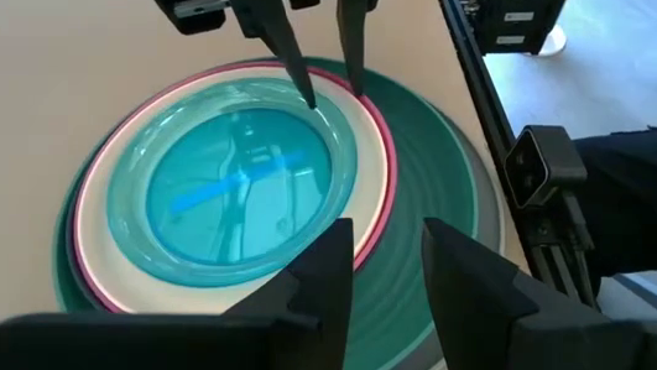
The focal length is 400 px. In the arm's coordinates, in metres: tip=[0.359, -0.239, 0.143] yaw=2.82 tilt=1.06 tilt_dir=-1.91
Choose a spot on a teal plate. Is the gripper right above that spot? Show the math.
Teal plate: at (392, 352)
Going straight down, the gripper lands at: (361, 359)
Error right in the image ≈ 0.015 m
Error up in the image ≈ 0.004 m
Image right, in the arm's axes = (cos(yaw), sin(yaw)) = (cos(2.82), sin(2.82)) = (-0.949, 0.316)
Image up, in the arm's axes = (-sin(yaw), cos(yaw)) = (-0.316, -0.949)
Move = error right * image right + error up * image up = 0.015 * (-0.949, 0.316) + 0.004 * (-0.316, -0.949) = (-0.015, 0.001) m
New position = tip + move = (0.359, -0.239) + (-0.015, 0.001) = (0.344, -0.238) m
Length of the move = sqrt((-0.015)^2 + 0.001^2) = 0.015 m
Lined up (within 0.02 m)? 0.015 < 0.02, so yes
